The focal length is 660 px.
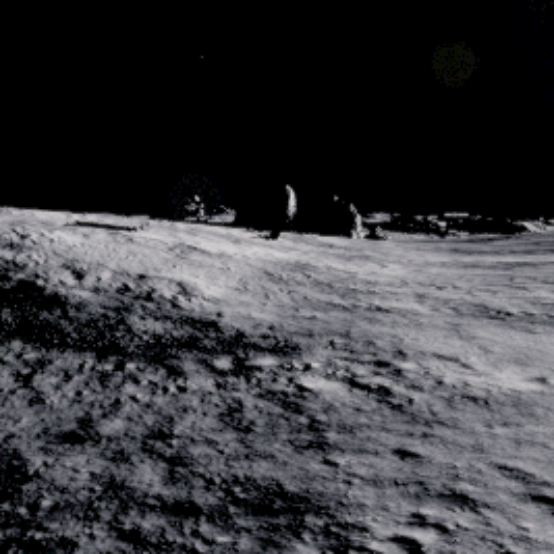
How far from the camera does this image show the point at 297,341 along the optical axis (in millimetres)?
24939

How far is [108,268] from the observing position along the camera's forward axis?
130 ft

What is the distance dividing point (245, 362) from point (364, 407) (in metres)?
6.44

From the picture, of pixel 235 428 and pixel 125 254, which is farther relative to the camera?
pixel 125 254

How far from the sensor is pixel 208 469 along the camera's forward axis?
13275mm

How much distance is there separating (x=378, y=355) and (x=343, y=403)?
5.43 m

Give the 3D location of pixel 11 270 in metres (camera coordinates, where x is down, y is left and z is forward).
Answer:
(-0.71, 13.71, 37.26)

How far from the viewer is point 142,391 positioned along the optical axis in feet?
64.0

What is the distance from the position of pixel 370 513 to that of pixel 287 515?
1.23 metres

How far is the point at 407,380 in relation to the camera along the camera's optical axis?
1878cm

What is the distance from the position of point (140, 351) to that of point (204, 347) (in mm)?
2156

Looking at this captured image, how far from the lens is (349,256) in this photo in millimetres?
70547

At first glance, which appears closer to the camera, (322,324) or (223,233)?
(322,324)

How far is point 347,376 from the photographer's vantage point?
19611 mm

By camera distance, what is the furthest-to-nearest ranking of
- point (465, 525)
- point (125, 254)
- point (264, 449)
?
point (125, 254), point (264, 449), point (465, 525)

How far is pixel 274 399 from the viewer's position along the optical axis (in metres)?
17.7

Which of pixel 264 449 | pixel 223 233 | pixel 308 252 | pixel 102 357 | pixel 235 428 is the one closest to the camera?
pixel 264 449

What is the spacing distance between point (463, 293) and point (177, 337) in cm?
1709

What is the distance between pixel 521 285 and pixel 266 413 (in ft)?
93.2

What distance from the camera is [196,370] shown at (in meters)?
21.5

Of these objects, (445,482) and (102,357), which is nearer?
(445,482)

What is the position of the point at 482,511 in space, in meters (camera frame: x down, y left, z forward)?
(3.23, -3.00, 10.26)

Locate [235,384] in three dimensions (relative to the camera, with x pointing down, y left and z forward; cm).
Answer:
(273, 101, 1949)
